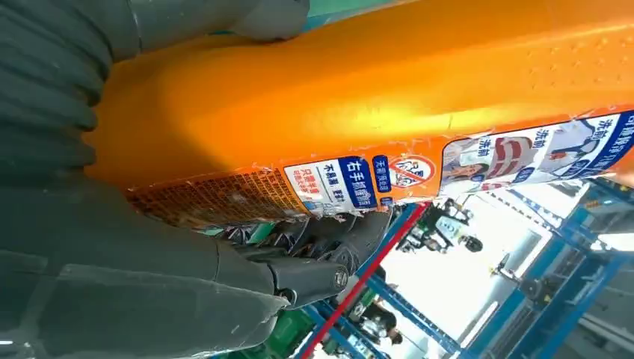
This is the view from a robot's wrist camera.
Prompt: Is point (300,339) less than 5 ft from the camera? Reply YES or NO.
Response: NO

